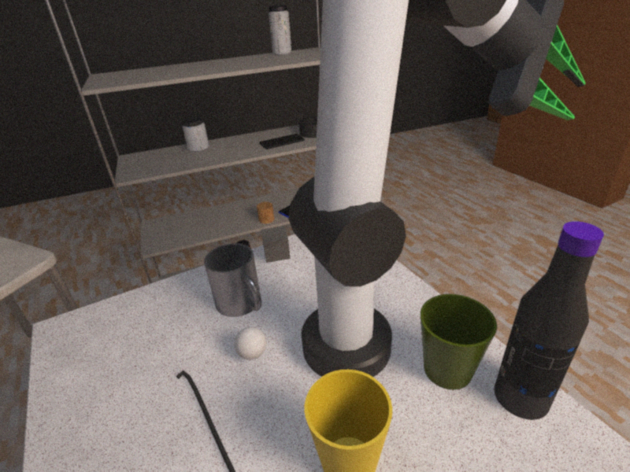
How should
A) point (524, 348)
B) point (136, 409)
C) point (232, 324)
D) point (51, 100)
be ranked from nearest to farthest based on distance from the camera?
point (524, 348), point (136, 409), point (232, 324), point (51, 100)

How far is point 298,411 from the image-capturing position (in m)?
0.47

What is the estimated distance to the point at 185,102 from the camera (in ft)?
8.09

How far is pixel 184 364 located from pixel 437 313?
33.8cm

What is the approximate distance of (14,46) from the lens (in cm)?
204.7

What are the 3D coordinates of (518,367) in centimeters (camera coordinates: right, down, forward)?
(21.3, 13.8, 41.5)

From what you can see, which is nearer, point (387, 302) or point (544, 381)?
point (544, 381)

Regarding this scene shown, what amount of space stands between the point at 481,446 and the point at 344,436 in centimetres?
14.5

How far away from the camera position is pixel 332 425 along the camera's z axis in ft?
1.37

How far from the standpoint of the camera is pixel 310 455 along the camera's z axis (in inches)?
16.66

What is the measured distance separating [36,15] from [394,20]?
244.7 centimetres

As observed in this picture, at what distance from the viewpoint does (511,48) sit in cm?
42.9

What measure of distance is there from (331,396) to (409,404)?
0.390 feet

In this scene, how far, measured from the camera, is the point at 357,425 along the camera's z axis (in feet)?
1.38

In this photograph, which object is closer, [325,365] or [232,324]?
[325,365]

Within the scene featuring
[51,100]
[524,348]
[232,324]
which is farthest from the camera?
[51,100]

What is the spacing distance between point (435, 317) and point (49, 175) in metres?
2.63

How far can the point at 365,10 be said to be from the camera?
300 mm

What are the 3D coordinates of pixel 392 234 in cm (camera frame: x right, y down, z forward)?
(7.8, -0.2, 40.2)

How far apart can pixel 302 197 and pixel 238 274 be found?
189 millimetres

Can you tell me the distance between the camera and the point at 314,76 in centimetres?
266.6

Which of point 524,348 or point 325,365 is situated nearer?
point 524,348

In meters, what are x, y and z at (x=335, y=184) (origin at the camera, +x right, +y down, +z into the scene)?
(0.019, -0.049, 0.376)
